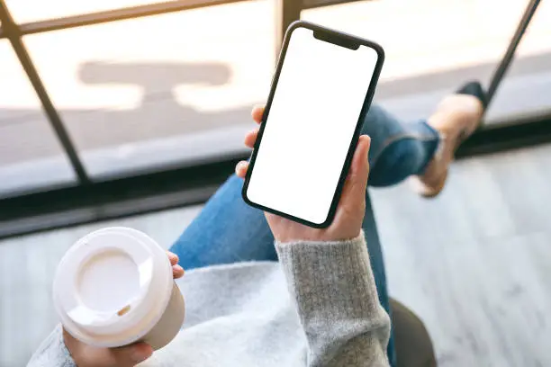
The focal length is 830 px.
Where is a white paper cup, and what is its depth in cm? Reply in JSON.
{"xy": [118, 290], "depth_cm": 52.8}
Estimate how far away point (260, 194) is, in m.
0.66
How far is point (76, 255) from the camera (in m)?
0.53
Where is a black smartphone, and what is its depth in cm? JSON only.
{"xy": [312, 122], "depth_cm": 65.0}
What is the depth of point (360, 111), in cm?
63.5
